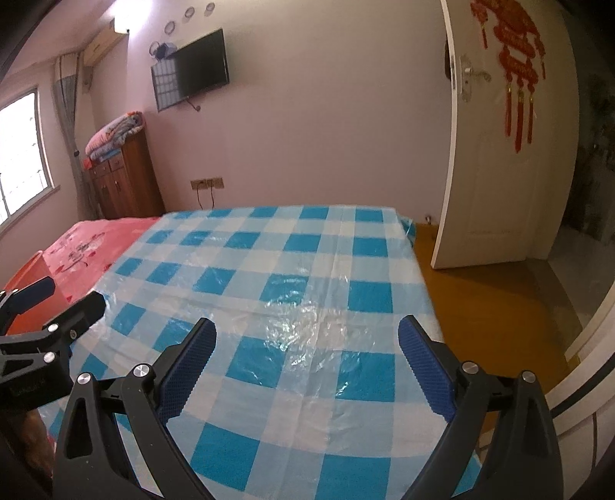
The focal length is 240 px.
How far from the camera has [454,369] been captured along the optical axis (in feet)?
0.220

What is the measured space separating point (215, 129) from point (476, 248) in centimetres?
181.7

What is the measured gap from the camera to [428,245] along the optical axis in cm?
132.2

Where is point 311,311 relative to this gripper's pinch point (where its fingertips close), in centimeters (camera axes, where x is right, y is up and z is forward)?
(0.2, -3.2, 15.2)

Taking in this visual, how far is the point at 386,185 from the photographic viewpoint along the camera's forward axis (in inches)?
53.48

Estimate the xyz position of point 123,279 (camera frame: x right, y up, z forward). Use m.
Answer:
(-0.354, -0.047, 0.347)

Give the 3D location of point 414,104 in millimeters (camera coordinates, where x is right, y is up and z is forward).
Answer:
(583, 832, 1017)

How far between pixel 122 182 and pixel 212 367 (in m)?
2.239

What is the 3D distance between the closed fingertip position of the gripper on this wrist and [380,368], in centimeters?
13.3

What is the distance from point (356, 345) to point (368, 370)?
33 mm

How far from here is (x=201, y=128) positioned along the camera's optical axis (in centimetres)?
143.9

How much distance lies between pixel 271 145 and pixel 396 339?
1455mm

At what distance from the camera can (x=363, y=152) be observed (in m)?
1.282

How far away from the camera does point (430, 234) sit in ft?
4.605

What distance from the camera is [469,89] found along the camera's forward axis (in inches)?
24.02

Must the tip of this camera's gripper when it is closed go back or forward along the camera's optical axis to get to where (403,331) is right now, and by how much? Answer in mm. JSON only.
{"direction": "back", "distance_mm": 22}

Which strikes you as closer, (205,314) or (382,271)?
(205,314)

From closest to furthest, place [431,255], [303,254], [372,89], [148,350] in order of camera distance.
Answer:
1. [148,350]
2. [303,254]
3. [372,89]
4. [431,255]

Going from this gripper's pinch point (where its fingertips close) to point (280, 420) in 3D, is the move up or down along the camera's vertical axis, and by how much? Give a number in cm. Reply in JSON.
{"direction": "down", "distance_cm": 11.2}

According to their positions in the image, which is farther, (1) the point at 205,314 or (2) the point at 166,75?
(2) the point at 166,75

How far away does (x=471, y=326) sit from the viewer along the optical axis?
84.6 cm

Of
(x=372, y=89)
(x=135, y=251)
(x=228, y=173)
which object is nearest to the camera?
(x=135, y=251)

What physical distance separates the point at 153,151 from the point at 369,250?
86.36 inches

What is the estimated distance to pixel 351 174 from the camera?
1.384 meters

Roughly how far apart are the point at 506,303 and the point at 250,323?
1266 mm

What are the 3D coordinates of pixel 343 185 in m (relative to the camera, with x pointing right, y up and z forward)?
(0.215, 0.436, 1.439)
